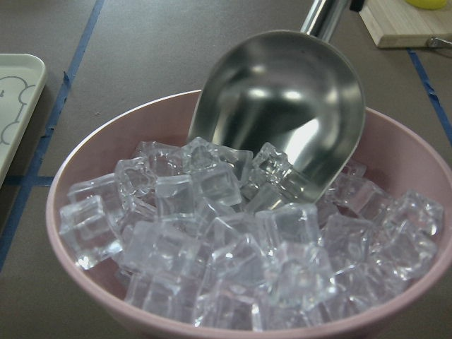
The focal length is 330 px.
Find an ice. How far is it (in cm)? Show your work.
Location: (87, 232)
Edges: (74, 202), (100, 260)
Span in pixels = sqrt((100 - 74)^2 + (260 - 202)^2) = 64 px
True span: about 3.4 cm
Distance = focal length * true span / span in pixels = 330 * 3.4 / 64 = 17.5 cm
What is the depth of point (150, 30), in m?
0.409
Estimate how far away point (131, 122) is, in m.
0.224
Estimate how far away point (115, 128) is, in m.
0.217
